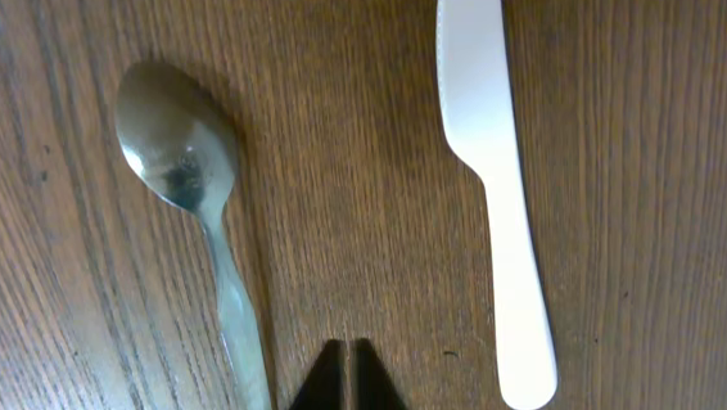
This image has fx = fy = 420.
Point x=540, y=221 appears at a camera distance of 14.7cm.
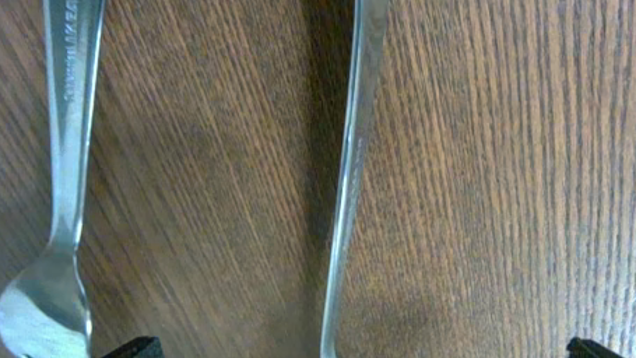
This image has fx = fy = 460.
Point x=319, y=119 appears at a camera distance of 11.4cm.
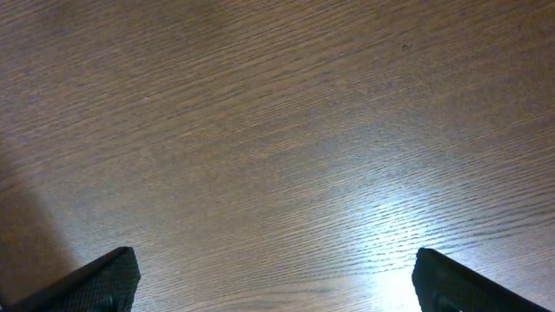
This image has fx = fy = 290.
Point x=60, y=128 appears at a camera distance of 20.5cm.
